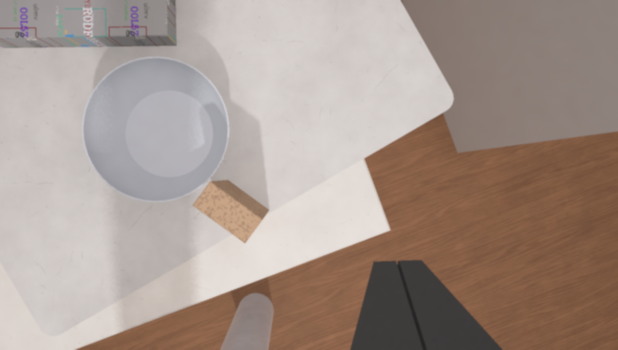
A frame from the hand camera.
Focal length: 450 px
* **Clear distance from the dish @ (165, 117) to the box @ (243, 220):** 8 millimetres
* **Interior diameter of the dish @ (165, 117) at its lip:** 122 millimetres
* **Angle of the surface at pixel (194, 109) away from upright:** 90 degrees
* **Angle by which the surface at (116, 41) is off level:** 90 degrees
